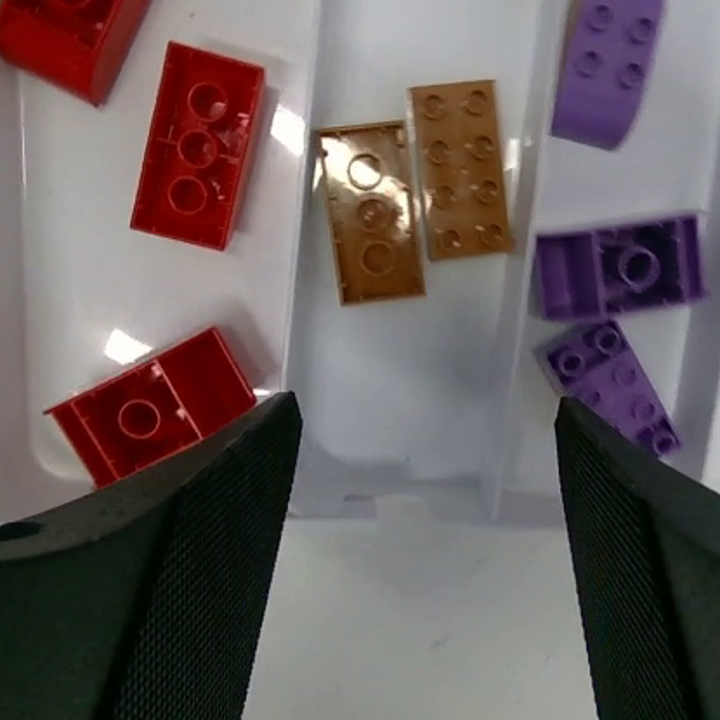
forward distance from the jaw tips along the approach axis to the purple lego at (615, 21): 14.7cm
the purple brick at (599, 273) camera depth: 22.4cm
lateral gap from the gripper to the purple brick at (599, 273): Right 5.3cm
sideways move to the purple lego at (615, 21): Right 6.0cm
